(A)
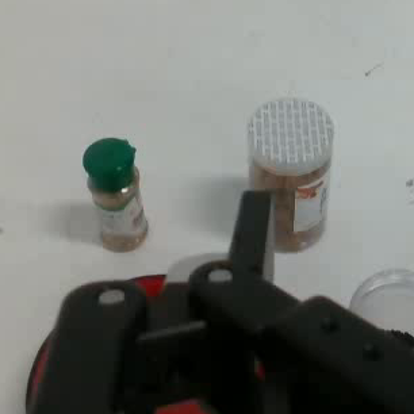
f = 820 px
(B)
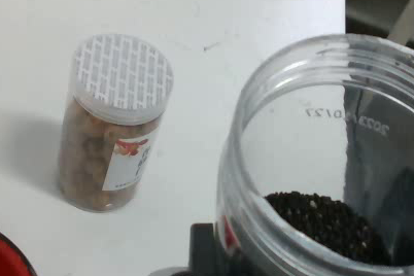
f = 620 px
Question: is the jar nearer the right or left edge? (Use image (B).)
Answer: left

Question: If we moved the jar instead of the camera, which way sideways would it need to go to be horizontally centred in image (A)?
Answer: left

